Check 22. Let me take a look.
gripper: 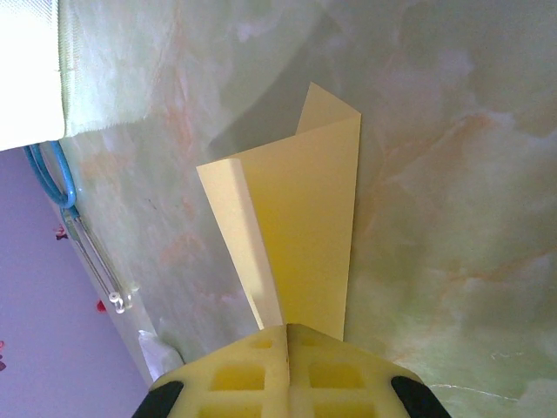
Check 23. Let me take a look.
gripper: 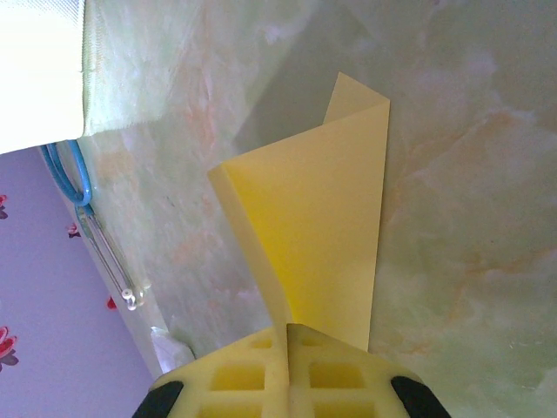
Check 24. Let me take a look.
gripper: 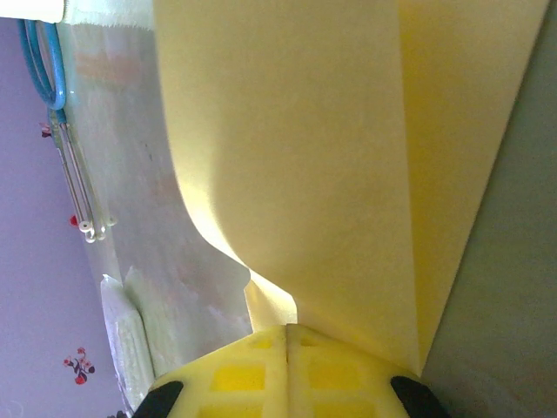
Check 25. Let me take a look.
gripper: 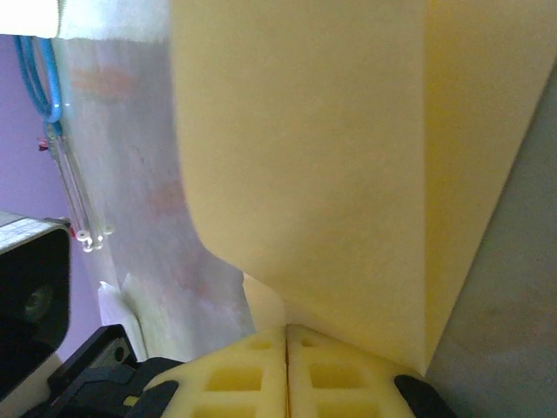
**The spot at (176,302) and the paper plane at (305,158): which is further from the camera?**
the spot at (176,302)

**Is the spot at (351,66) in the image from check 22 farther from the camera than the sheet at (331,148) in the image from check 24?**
yes

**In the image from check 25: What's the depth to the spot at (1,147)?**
0.593 meters

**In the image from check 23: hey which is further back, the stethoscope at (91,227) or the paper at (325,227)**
the stethoscope

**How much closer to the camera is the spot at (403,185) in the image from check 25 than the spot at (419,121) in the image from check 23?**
0.031 meters

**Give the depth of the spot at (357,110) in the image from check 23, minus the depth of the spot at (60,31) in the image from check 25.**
-0.161 meters

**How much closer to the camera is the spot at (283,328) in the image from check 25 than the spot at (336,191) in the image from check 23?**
0.024 meters

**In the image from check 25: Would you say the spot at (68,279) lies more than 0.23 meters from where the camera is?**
no

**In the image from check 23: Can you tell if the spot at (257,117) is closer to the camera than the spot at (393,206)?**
no

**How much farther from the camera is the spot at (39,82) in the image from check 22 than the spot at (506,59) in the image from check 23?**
0.189 meters

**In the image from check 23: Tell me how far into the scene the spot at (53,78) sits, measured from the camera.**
0.258 meters

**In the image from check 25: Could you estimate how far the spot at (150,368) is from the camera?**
0.121 meters

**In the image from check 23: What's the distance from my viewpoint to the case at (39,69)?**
0.244 meters

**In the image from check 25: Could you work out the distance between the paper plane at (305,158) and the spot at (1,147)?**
0.730 meters

